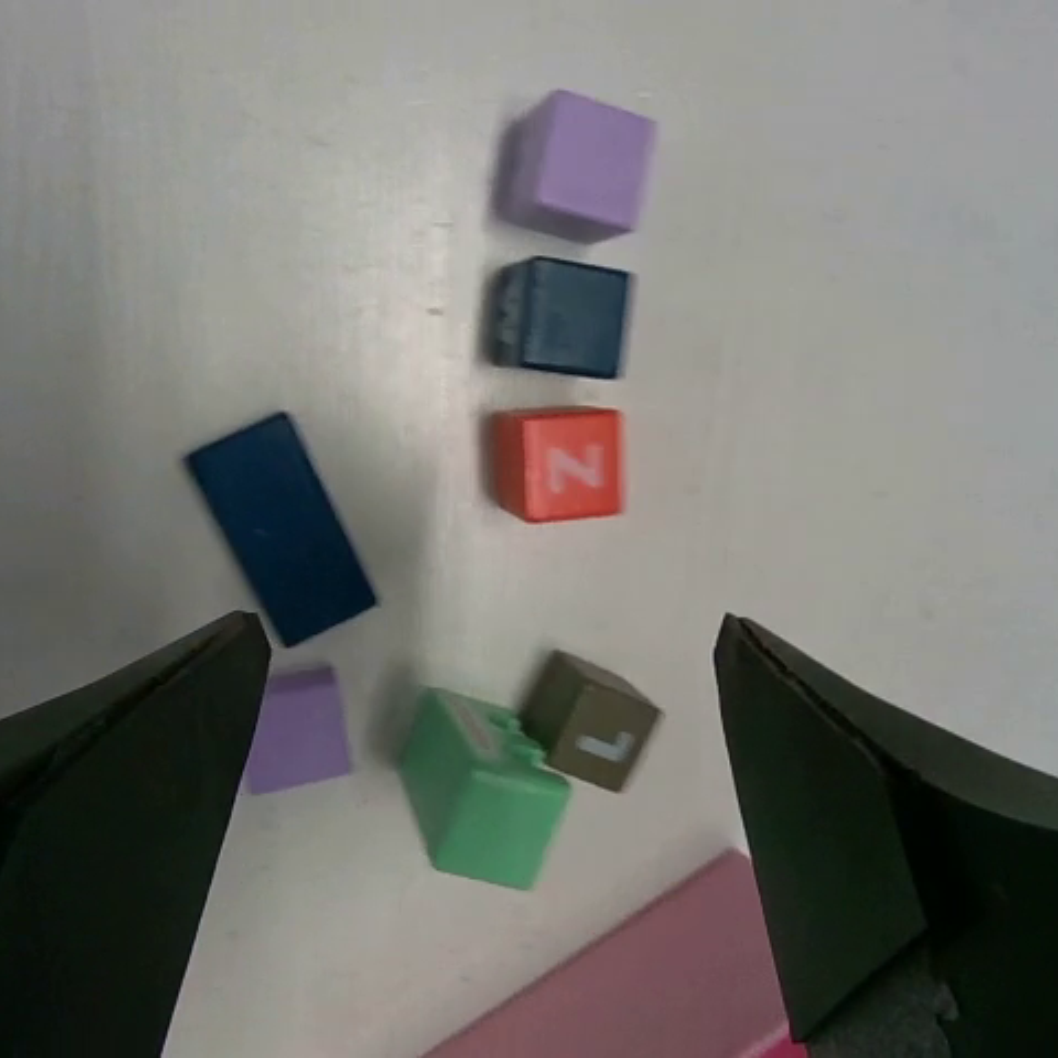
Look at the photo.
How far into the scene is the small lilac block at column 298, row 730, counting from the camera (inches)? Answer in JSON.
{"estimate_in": 10}
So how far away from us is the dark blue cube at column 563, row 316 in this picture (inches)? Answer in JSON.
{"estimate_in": 9}
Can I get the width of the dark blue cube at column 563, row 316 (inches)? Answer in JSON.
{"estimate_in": 1}
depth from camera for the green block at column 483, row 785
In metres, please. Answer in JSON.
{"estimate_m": 0.22}
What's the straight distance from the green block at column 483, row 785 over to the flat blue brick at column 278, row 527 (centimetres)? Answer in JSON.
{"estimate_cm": 9}
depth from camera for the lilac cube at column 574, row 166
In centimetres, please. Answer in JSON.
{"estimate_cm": 22}
